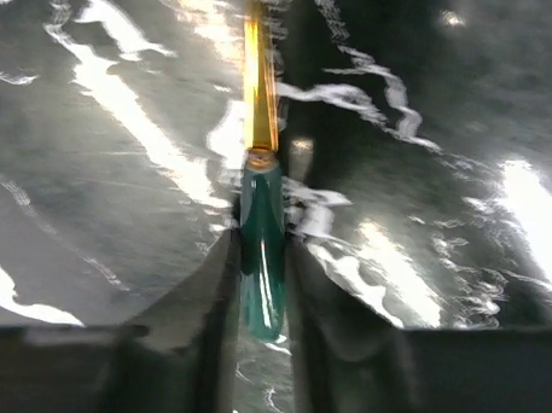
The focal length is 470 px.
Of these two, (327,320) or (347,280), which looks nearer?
(327,320)

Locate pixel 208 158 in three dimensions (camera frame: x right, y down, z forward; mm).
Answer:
(-19, -13, 131)

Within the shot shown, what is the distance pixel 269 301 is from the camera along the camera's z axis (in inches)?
5.55

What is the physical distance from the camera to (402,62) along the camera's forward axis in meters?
0.10

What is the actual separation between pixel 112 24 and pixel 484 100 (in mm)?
87

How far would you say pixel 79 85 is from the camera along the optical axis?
0.394 ft

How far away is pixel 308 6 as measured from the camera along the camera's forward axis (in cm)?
9.8

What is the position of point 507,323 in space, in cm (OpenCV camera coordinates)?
(7.8, 3.9, 16.1)

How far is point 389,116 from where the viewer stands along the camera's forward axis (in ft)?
0.37

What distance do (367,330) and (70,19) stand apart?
0.10 m

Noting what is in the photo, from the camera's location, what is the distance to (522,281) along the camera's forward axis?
146 mm

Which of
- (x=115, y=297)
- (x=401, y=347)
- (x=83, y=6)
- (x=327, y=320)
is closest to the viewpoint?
(x=401, y=347)

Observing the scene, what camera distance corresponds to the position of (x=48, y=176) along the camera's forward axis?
14.6cm

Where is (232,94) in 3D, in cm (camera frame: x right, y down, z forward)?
(-1.1, -2.8, 11.5)

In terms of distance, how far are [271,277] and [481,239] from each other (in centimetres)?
6.1

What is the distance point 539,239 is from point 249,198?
8.2cm

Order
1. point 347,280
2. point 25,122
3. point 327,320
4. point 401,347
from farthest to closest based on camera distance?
1. point 347,280
2. point 25,122
3. point 327,320
4. point 401,347

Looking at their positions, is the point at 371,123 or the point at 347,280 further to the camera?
the point at 347,280

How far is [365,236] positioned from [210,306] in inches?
2.60

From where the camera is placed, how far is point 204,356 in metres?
0.06

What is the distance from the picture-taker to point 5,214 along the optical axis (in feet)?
0.53

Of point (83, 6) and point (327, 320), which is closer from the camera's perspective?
point (327, 320)

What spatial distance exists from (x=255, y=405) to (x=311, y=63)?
0.601ft
